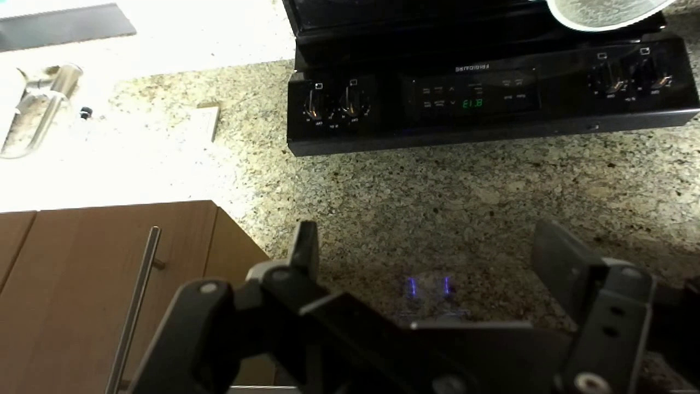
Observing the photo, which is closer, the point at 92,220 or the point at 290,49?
the point at 92,220

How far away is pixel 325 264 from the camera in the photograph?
2.524 ft

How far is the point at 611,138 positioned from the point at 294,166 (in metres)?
0.644

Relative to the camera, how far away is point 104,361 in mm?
424

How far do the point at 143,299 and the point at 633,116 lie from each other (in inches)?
32.46

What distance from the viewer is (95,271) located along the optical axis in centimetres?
48.0

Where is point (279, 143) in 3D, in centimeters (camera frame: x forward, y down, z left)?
(91.0, -12.4, 16.6)

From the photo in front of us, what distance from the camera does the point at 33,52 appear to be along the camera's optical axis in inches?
42.56

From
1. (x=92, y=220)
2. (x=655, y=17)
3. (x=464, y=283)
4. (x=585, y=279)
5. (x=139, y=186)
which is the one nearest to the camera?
(x=585, y=279)

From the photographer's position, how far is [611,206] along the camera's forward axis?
0.734m

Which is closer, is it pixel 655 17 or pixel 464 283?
pixel 464 283

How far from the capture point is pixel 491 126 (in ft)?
2.469

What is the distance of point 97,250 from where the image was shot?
494 mm

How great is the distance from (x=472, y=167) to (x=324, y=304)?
2.492 feet

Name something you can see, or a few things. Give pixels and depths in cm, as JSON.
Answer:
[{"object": "black stove", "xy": [475, 85], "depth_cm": 77.9}]

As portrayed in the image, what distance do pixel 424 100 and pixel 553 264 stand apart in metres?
0.678

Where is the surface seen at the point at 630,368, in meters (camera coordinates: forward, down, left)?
(0.073, 0.031, -0.051)

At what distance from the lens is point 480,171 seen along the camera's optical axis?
80.1cm
